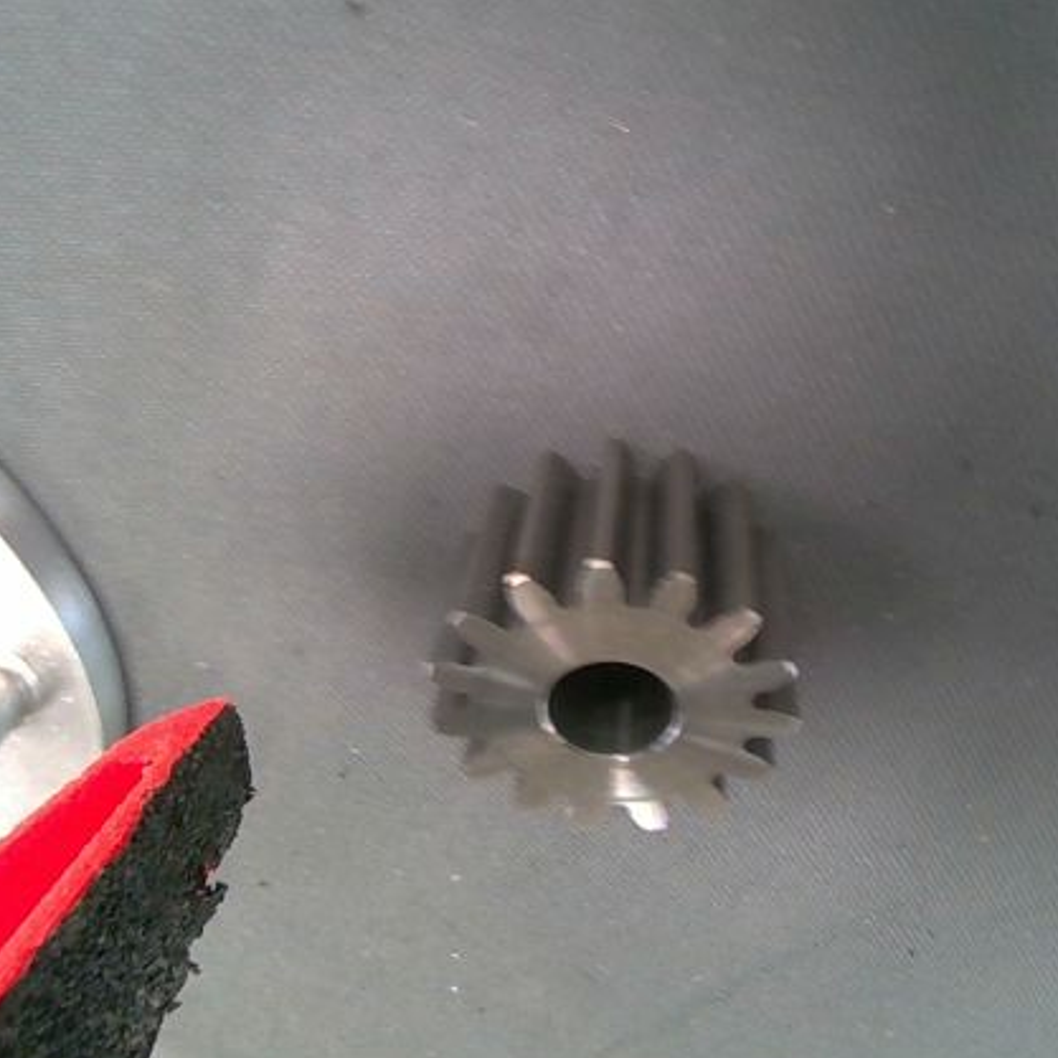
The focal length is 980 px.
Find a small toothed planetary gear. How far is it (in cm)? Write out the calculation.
Position in the image: (625, 569)
Endpoints: (432, 673), (759, 613)
Apparent span = sqrt((759 - 432)^2 + (673 - 613)^2) = 332 px
Actual span: about 3.6 cm
Distance = focal length * actual span / apparent span = 980 * 3.6 / 332 = 10.6 cm
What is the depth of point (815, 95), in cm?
9.7
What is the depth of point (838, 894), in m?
0.163
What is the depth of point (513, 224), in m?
0.105
